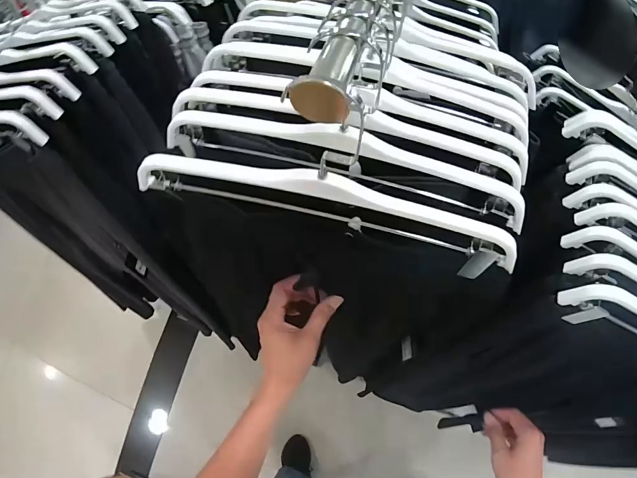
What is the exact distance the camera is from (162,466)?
1.214 m

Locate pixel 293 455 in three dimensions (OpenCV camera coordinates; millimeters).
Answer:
(-85, 762, 1244)

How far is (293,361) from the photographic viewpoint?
0.432m

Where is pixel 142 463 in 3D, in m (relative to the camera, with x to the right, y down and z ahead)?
(-0.676, 0.832, 1.206)

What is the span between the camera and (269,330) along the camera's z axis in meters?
0.449

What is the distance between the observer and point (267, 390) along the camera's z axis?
42.9 centimetres

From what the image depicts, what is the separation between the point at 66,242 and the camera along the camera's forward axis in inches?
30.21

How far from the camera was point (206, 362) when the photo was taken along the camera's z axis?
1.370 m

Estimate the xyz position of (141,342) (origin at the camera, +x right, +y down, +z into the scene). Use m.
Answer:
(-0.689, 0.384, 1.379)

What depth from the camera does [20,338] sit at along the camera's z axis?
1.395 metres

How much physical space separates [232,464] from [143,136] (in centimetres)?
47.6

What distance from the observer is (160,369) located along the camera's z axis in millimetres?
1352

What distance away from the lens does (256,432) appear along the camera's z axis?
41.0cm
